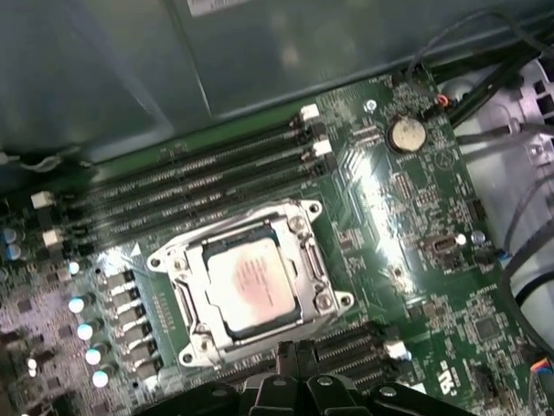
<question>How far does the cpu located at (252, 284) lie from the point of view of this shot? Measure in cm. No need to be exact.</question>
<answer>20 centimetres</answer>
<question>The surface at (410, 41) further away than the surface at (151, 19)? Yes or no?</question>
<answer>Yes</answer>
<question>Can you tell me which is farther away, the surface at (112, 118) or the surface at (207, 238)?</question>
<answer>The surface at (207, 238)</answer>
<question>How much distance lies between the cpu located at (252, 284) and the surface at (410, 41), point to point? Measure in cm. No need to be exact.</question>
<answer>15 centimetres</answer>
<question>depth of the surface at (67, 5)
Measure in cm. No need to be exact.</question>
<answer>9 centimetres</answer>
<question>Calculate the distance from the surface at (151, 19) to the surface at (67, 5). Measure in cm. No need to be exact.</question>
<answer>2 centimetres</answer>
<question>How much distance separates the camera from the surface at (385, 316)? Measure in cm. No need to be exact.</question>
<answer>21 centimetres</answer>
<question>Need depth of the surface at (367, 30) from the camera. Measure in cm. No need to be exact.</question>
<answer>16 centimetres</answer>
